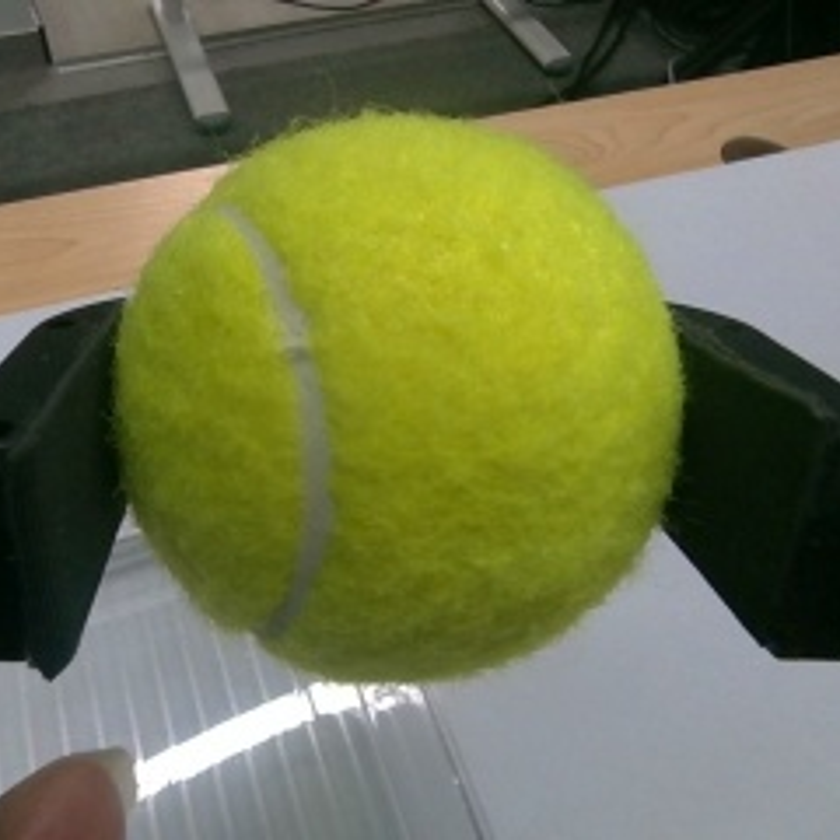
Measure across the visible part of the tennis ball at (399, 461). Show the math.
Physical size ≈ 5.4 cm
Opposite edges: (399, 117), (399, 680)
Size in pixels = 680 - 117 = 563 px
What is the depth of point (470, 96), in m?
1.627
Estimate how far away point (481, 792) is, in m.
0.229
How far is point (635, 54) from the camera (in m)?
1.730
